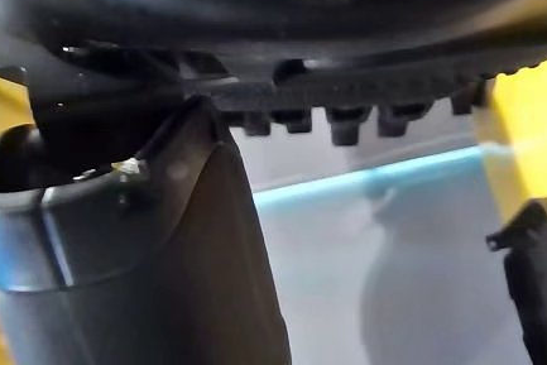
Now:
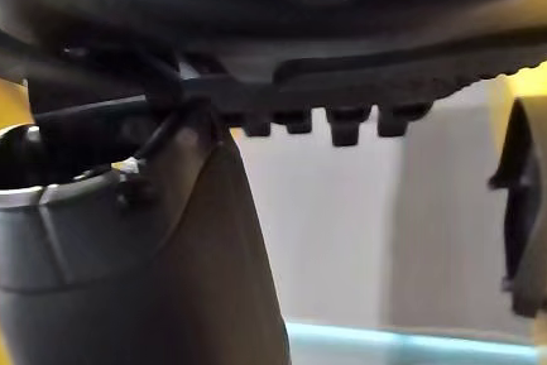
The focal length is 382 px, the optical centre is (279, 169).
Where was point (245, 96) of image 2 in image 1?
on the gripper
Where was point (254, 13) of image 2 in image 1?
on the gripper
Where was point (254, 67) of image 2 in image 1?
on the gripper
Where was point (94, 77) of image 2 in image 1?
on the gripper
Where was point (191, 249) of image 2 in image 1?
on the gripper
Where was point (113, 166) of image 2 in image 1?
on the gripper
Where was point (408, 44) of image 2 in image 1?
on the gripper
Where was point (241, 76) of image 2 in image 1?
on the gripper
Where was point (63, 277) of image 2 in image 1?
on the gripper
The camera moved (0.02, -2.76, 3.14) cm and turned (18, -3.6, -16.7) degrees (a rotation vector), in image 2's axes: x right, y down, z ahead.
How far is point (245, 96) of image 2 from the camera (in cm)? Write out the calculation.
In image 1: it moves with the camera, so can't triangulate
Depth by eye ~ 8.2 cm
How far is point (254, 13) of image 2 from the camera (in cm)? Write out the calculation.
In image 1: it moves with the camera, so can't triangulate
Depth by eye ~ 6.0 cm
